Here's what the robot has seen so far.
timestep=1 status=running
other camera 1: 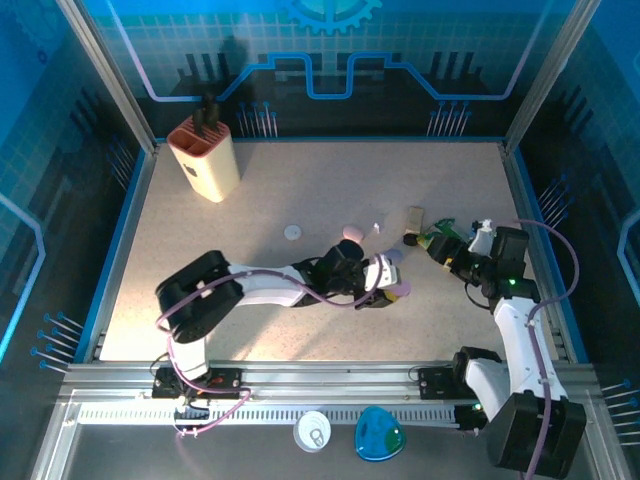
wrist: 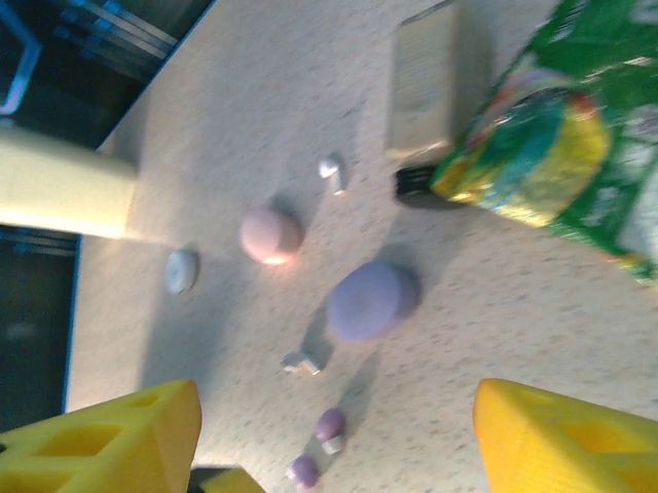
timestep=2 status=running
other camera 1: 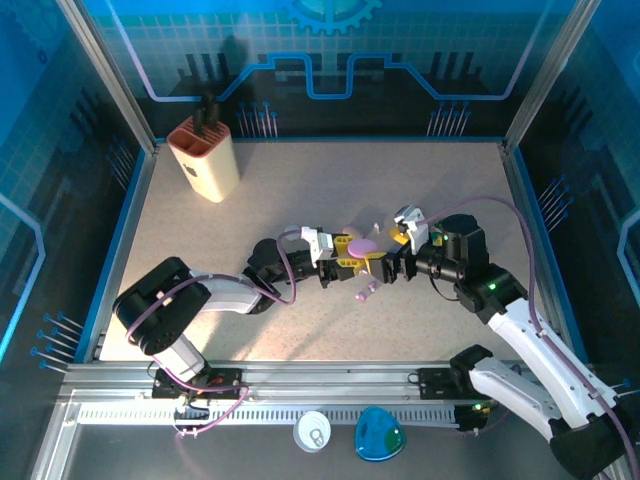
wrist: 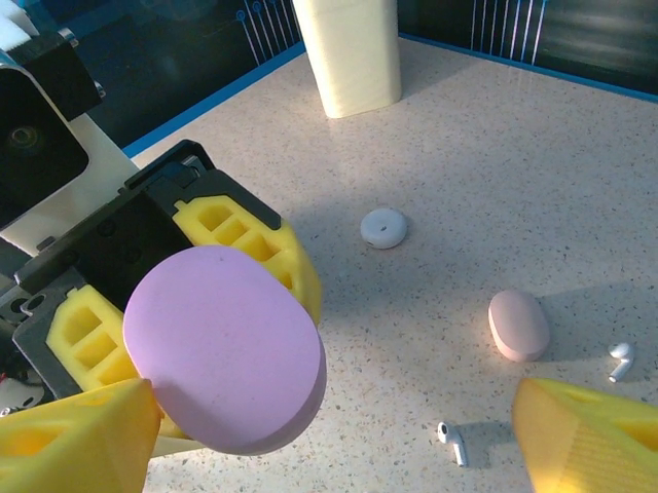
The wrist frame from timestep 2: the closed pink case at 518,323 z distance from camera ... 0.321 m
